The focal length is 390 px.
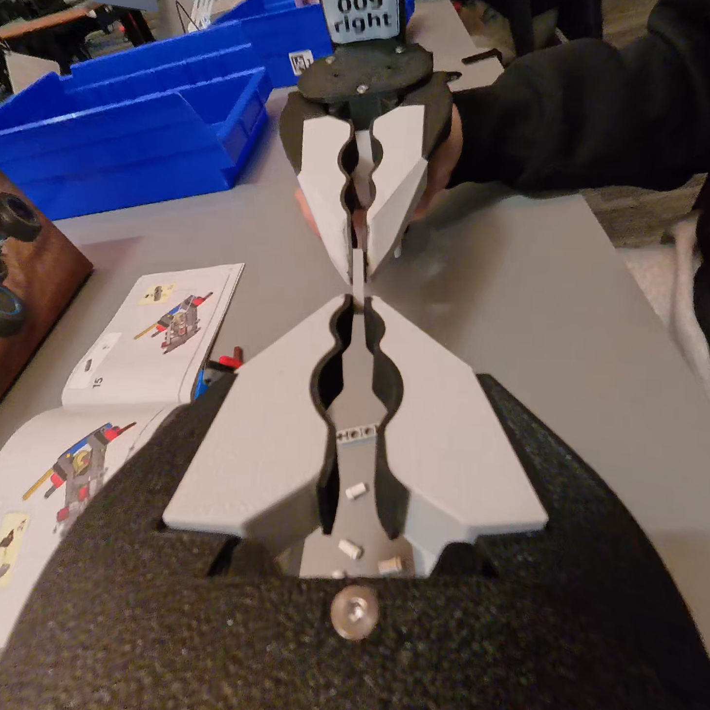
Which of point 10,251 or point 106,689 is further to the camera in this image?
point 10,251

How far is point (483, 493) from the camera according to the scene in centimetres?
7.0

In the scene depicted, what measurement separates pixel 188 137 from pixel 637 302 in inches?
15.56

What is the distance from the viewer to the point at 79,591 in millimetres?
57

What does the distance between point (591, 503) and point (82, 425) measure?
27.2cm

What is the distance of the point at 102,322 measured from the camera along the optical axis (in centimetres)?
33.1

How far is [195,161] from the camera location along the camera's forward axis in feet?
1.295

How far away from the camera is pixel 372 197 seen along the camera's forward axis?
0.573ft

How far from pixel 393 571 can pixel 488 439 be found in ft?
0.405

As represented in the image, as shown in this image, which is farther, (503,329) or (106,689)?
(503,329)

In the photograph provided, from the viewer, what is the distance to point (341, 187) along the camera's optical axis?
175 mm

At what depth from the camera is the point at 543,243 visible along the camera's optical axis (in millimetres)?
273

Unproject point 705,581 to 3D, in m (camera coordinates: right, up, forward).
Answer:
(0.133, -0.085, 0.150)

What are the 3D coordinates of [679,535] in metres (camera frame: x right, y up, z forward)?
(0.131, -0.073, 0.160)

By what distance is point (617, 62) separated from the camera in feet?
0.839

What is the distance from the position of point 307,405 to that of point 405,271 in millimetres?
217

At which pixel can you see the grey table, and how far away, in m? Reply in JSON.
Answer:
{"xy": [498, 355], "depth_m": 0.228}

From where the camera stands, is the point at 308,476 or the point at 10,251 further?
the point at 10,251
